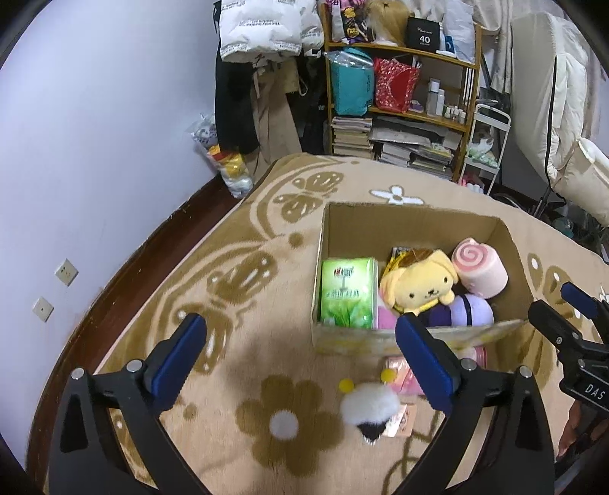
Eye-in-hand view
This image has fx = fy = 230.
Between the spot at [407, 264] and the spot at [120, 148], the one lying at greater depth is the spot at [120, 148].
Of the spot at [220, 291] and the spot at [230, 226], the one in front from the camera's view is the spot at [220, 291].
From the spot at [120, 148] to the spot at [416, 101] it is 140.8 cm.
